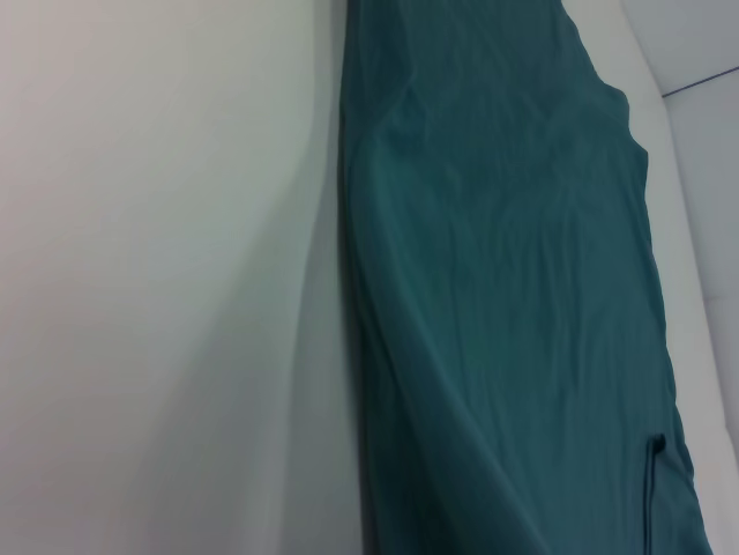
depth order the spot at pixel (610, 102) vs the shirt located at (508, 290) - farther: The spot at pixel (610, 102).
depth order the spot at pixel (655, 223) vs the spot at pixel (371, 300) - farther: The spot at pixel (655, 223).
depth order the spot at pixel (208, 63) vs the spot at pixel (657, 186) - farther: The spot at pixel (657, 186).
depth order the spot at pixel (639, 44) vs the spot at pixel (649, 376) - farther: The spot at pixel (639, 44).
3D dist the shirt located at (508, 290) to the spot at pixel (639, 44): 868 millimetres.
